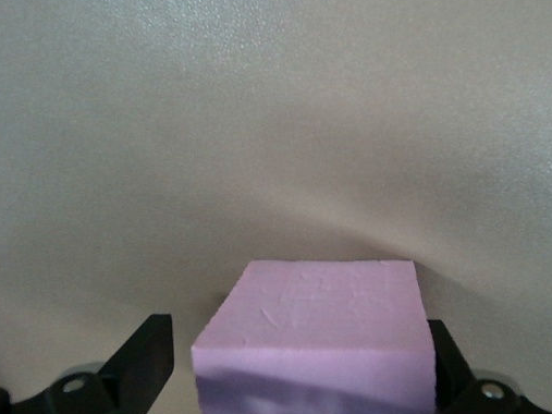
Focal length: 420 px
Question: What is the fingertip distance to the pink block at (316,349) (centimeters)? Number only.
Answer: 6.3

